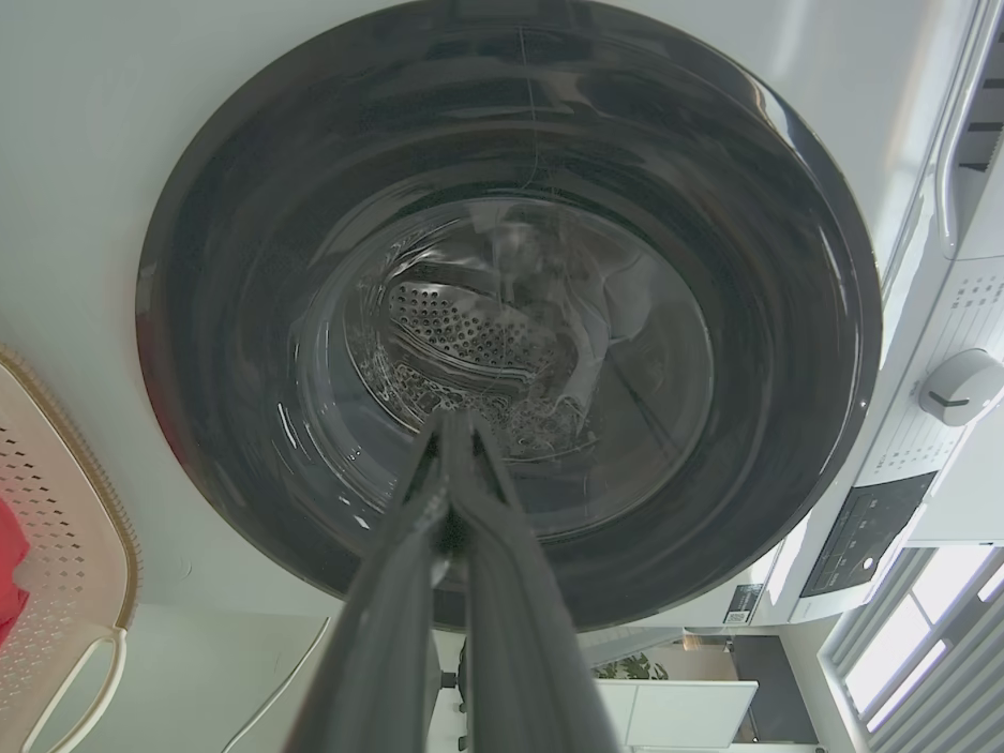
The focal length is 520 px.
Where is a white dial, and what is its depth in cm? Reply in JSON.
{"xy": [963, 387], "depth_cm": 35.4}
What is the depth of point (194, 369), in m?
0.352
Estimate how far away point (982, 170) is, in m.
0.279
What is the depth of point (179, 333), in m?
0.337
